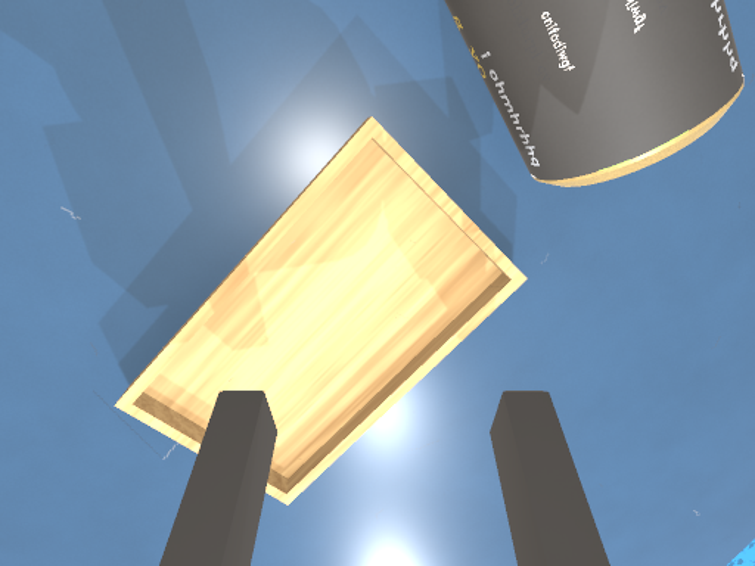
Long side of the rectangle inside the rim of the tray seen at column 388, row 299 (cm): 12.1
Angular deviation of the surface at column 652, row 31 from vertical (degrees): 83
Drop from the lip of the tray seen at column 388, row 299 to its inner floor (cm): 0.8
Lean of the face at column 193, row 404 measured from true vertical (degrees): 90
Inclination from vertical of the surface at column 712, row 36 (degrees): 69
